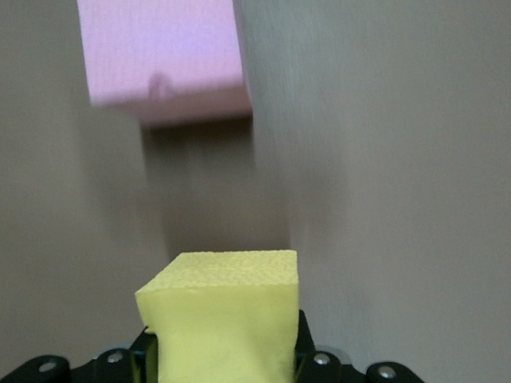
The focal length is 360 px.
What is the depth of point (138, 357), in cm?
12.2
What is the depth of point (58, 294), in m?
0.21
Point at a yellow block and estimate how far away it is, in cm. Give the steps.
Position in the image: (220, 311)
Opposite edges: (157, 335), (296, 335)
Size in the image = 296 − 157 = 139 px
Physical size ≈ 4.9 cm
Distance = focal length × physical size / size in the image = 360 × 4.9 / 139 = 12.7 cm
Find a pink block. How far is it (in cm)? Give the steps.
Position in the image: (161, 50)
Opposite edges: (85, 58), (236, 39)
Size in the image = √((236 − 85)² + (58 − 39)²) = 152 px
Physical size ≈ 5.8 cm
Distance = focal length × physical size / size in the image = 360 × 5.8 / 152 = 13.7 cm
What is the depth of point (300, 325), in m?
0.14
